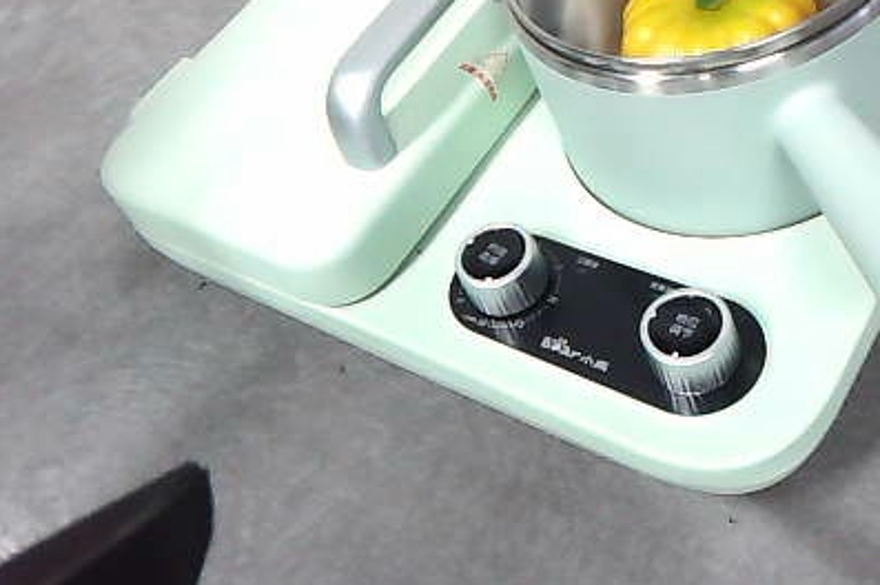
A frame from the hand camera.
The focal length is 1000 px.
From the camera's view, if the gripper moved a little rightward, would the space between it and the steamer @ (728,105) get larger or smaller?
smaller

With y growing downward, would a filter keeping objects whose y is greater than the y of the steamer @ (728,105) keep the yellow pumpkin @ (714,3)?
no

